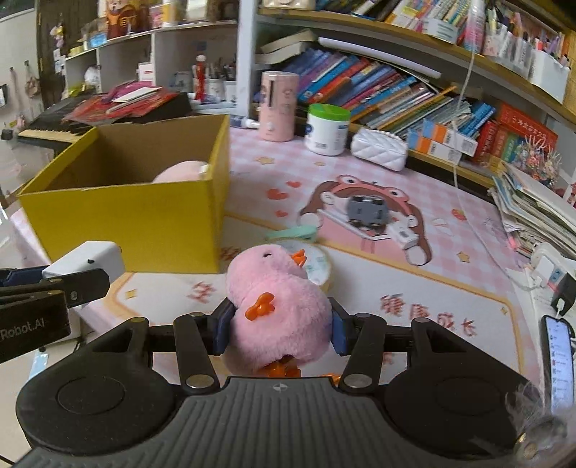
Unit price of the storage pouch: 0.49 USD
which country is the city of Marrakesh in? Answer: Marrakesh is in Morocco.
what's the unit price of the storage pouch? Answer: The storage pouch costs 0.49 USD per unit.
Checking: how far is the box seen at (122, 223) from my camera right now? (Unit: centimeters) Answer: The depth at the box seen at (122, 223) is 23.5 centimetres.
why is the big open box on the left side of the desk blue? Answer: It isn't blue, the open box on the left is yellow.
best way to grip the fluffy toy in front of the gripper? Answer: Squeeze gently around its soft body
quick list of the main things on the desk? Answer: Yellow box, pink plush, green-lidded jar, quilted pouch, books
